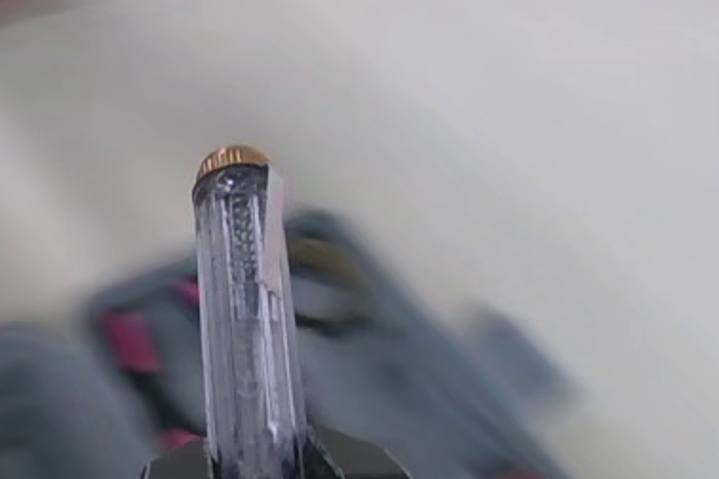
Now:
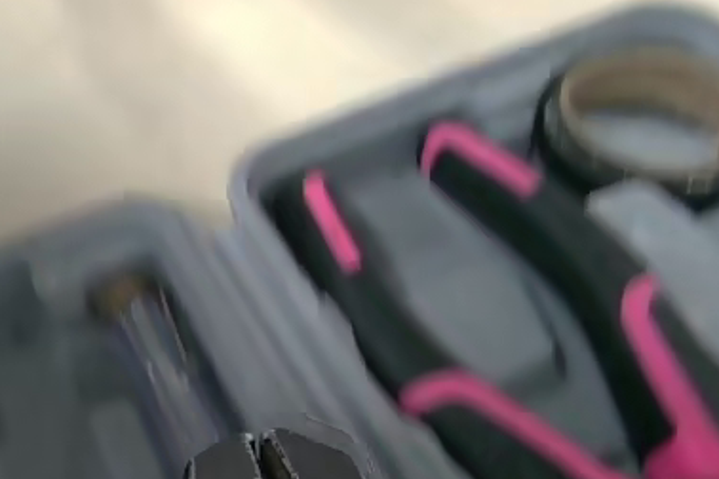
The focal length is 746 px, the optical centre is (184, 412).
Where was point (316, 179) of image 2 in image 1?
[126, 314]
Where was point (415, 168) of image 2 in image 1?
[192, 303]
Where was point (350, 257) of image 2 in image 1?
[150, 369]
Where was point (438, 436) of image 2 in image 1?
hidden
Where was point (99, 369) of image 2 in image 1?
[1, 430]
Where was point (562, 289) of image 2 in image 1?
hidden
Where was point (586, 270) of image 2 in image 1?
hidden
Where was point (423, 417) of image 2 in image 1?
hidden
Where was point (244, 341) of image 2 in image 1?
[89, 417]
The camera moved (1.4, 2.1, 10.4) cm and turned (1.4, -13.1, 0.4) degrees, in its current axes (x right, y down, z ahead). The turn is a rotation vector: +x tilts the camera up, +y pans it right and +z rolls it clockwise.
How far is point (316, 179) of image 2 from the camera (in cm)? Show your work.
Same point in image 1: (126, 314)
Lens distortion: small
Without the rotation = (126, 314) rotated by (-1.4, 13.1, -0.4) degrees = (297, 332)
Parallax in y = 332 - 179 = 153 px
Pixels from centre = 332 - 412 = -80 px
Depth = (focal length · move down - pixels from centre · move ahead) / parallax = (746 · 2.1 - (-80) · 10.4) / 153 = (1566.6 - (-832)) / 153 = 2398.6 / 153 = 15.7 cm
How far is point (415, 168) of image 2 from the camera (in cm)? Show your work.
Same point in image 1: (192, 303)
Lens distortion: small
Without the rotation = (192, 303) rotated by (-1.4, 13.1, -0.4) degrees = (365, 318)
Parallax in y = 318 - 168 = 150 px
Pixels from centre = 318 - 412 = -94 px
Depth = (focal length · move down - pixels from centre · move ahead) / parallax = (746 · 2.1 - (-94) · 10.4) / 150 = (1566.6 - (-977.6)) / 150 = 2544.2 / 150 = 17.0 cm
